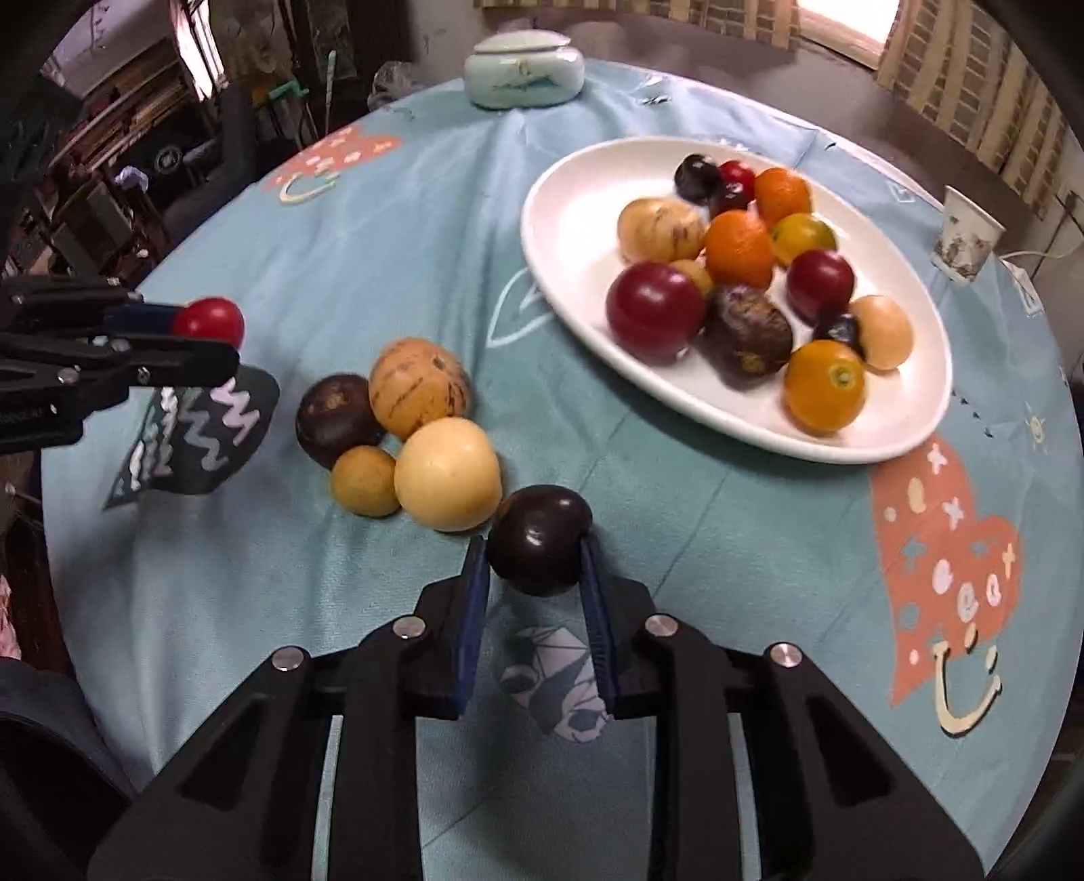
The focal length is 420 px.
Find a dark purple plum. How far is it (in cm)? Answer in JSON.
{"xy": [540, 528], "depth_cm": 11.5}
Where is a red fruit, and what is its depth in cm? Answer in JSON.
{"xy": [211, 320], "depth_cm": 11.2}
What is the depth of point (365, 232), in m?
0.239
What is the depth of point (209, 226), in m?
0.285
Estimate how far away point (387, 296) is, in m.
0.209
